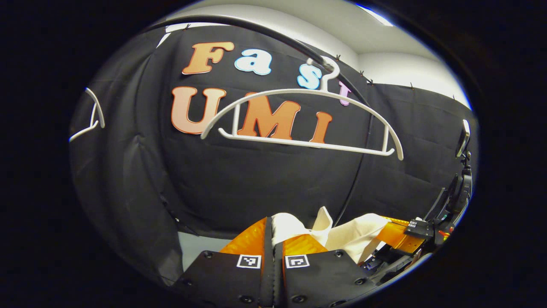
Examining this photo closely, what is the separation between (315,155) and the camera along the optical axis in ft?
3.052

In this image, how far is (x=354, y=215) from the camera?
1010mm

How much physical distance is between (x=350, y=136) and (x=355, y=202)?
0.646 metres

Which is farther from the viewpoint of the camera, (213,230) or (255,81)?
(213,230)

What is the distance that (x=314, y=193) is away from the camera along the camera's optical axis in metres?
1.048

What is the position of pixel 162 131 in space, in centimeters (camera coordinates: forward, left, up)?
(63.5, 68.7, 16.8)

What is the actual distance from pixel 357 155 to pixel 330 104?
1.821 feet

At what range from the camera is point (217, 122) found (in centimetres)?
71.2

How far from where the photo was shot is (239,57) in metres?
0.602

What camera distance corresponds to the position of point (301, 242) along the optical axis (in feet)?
0.281

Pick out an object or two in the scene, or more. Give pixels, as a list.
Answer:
- black rail (273,36)
- bare white hanger (299,115)
- white garment (342,235)

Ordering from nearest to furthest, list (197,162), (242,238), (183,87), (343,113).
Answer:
(242,238) → (183,87) → (197,162) → (343,113)

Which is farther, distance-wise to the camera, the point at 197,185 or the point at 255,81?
the point at 197,185

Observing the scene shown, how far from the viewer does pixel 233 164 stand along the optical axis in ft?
2.687

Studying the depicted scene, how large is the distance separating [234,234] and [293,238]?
1.233 meters

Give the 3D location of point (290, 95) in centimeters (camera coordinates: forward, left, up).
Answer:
(75.9, -10.7, 41.7)

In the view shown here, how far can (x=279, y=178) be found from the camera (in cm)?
92.6

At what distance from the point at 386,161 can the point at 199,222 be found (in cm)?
167.0
